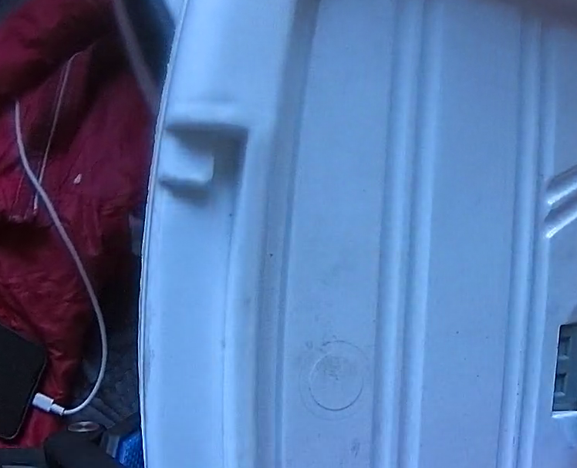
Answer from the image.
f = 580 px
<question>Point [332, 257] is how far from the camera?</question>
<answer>10.7cm.</answer>
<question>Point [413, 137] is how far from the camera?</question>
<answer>11.2cm.</answer>
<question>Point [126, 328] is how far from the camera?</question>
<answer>44.0cm.</answer>
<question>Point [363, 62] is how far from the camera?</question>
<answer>11.0cm.</answer>
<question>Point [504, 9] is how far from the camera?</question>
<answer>11.8cm.</answer>
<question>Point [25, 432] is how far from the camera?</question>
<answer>38.7cm.</answer>
